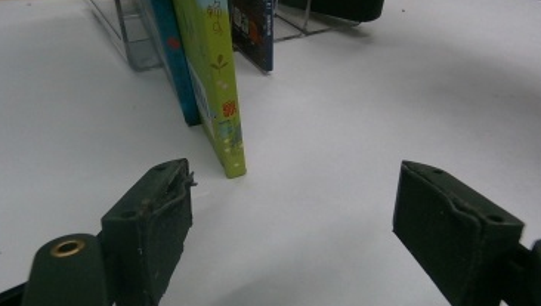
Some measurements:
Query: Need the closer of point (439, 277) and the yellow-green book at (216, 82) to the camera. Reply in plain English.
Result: Of point (439, 277) and the yellow-green book at (216, 82), the camera is closer to point (439, 277).
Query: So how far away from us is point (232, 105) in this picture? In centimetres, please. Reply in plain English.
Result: Point (232, 105) lies at roughly 13.2 cm from the camera.
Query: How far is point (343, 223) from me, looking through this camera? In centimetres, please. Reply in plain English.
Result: Measured from the camera, point (343, 223) is 14.9 cm away.
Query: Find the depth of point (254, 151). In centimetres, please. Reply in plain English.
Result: In this image, the depth of point (254, 151) is roughly 18.0 cm.
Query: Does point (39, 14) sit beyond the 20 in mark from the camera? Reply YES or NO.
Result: NO.
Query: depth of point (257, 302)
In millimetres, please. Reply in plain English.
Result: Point (257, 302) appears at a camera distance of 118 mm.
